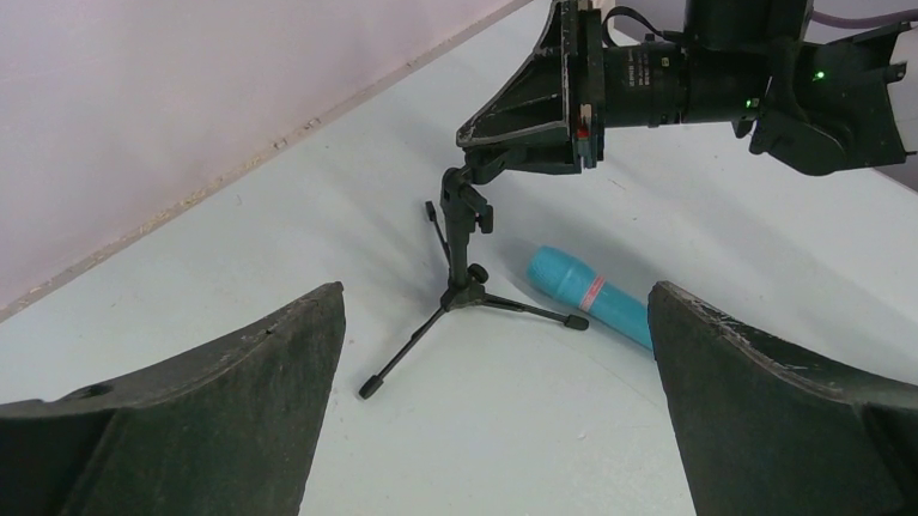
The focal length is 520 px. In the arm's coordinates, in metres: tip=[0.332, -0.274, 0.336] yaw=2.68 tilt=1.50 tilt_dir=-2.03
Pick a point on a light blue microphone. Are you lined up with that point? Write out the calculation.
Light blue microphone: at (559, 273)
Spot straight below the gripper: (490, 490)
Error right in the image ≈ 0.062 m
Error up in the image ≈ 0.178 m
Image right, in the arm's axes = (cos(yaw), sin(yaw)) = (cos(2.68), sin(2.68)) = (-0.895, 0.445)
Image up, in the arm's axes = (-sin(yaw), cos(yaw)) = (-0.445, -0.895)
Move = error right × image right + error up × image up = 0.062 × (-0.895, 0.445) + 0.178 × (-0.445, -0.895) = (-0.135, -0.132) m
Target = tip + move = (0.332, -0.274) + (-0.135, -0.132) = (0.197, -0.406) m
Length of the move = √((-0.135)² + (-0.132)²) = 0.189 m
Lined up (within 0.02 m)? 0.189 ≥ 0.02, so no
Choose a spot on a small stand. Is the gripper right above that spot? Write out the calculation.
Small stand: at (467, 211)
Spot straight below the gripper: (490, 490)
Error right in the image ≈ -0.019 m
Error up in the image ≈ 0.153 m
Image right, in the arm's axes = (cos(yaw), sin(yaw)) = (cos(2.68), sin(2.68)) = (-0.895, 0.445)
Image up, in the arm's axes = (-sin(yaw), cos(yaw)) = (-0.445, -0.895)
Move = error right × image right + error up × image up = -0.019 × (-0.895, 0.445) + 0.153 × (-0.445, -0.895) = (-0.051, -0.145) m
Target = tip + move = (0.332, -0.274) + (-0.051, -0.145) = (0.281, -0.419) m
Length of the move = √((-0.051)² + (-0.145)²) = 0.154 m
Lined up (within 0.02 m)? 0.154 ≥ 0.02, so no
